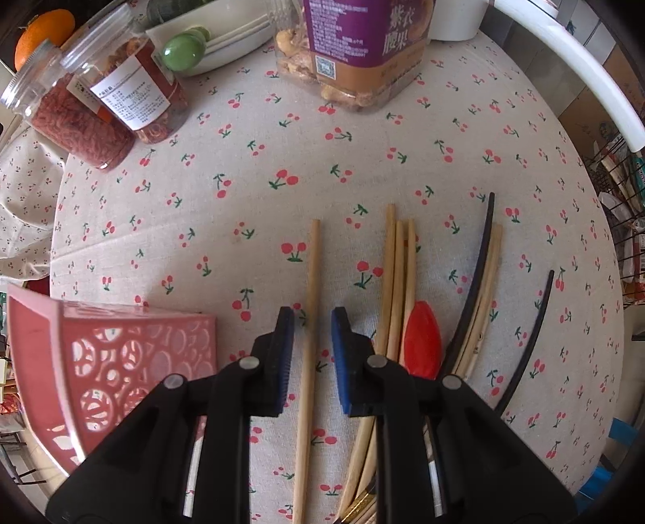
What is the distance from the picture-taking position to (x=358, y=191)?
0.457 feet

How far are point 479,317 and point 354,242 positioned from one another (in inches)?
3.28

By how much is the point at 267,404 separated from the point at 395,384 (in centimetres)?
3.9

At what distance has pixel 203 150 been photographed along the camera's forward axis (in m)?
0.156

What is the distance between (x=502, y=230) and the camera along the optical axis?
12.4 cm

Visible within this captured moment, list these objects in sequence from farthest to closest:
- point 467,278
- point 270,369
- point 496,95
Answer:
1. point 496,95
2. point 467,278
3. point 270,369

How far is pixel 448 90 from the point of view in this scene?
150mm

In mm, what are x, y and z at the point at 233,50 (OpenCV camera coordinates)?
(-67, -174, 152)

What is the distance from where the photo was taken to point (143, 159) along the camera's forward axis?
16.3 centimetres

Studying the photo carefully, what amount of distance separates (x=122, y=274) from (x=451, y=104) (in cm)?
28.3

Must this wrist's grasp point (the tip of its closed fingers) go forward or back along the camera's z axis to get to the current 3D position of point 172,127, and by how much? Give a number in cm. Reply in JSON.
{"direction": "forward", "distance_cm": 2.9}

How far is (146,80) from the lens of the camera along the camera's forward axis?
0.110 m

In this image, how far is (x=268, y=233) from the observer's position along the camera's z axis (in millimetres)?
139

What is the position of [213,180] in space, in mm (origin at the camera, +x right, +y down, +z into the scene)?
(-65, -48, 150)

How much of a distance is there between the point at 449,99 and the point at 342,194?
0.423 feet

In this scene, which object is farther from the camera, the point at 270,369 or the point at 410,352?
the point at 410,352

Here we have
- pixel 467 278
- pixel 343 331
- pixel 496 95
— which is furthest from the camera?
pixel 496 95

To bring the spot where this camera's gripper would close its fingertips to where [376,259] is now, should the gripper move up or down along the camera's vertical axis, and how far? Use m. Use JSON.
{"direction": "up", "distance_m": 0.031}

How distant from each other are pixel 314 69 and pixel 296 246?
4.54 inches

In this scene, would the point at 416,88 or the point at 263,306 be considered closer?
the point at 263,306

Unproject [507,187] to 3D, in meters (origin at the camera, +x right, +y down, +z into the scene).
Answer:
(0.138, -0.046, 0.130)

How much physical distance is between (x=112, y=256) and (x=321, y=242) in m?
0.161

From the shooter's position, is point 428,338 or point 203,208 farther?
point 203,208

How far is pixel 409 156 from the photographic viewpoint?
0.462 feet

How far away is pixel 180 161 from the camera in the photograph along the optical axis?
15.7 cm

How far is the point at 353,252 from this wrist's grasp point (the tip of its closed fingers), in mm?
42

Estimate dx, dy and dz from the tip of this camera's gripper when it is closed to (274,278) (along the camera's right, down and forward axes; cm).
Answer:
(-2.0, -2.1, 0.3)
